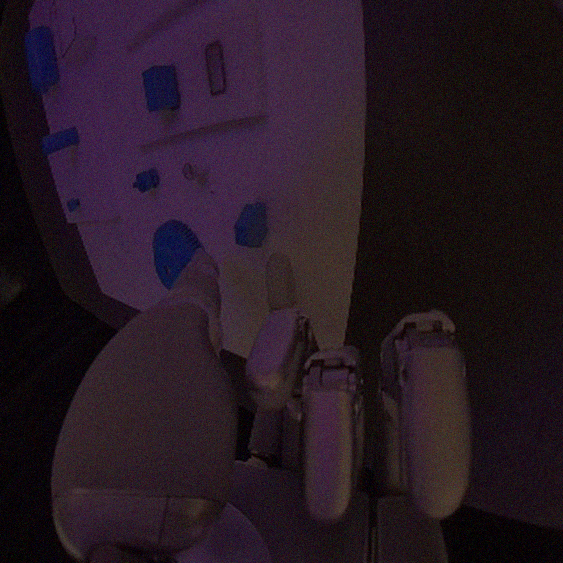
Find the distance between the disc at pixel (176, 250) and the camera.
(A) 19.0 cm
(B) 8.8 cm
A
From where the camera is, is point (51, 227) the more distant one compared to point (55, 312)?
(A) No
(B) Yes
A
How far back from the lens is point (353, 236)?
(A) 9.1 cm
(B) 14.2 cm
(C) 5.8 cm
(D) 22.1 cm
B
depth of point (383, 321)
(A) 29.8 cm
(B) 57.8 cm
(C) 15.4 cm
C
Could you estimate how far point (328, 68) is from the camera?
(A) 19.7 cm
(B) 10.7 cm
B
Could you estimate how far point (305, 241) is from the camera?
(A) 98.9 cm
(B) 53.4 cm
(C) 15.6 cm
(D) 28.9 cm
C
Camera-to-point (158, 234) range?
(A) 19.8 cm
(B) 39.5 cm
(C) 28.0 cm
A
